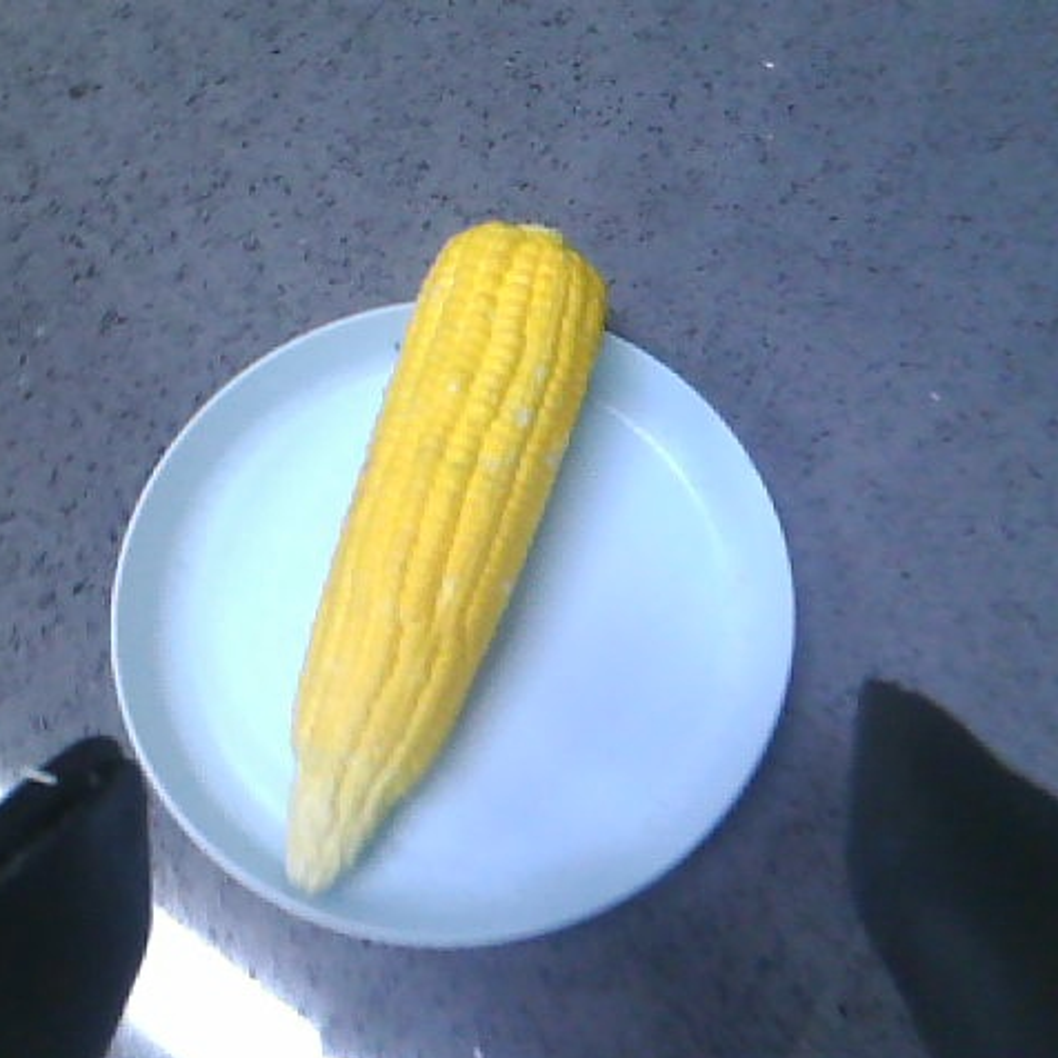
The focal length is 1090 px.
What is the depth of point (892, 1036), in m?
0.28
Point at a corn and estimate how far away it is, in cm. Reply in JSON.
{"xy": [487, 383], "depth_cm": 27.5}
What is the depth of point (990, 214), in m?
0.36
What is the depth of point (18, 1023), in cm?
8.8
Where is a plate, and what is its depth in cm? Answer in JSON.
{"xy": [612, 734], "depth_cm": 29.9}
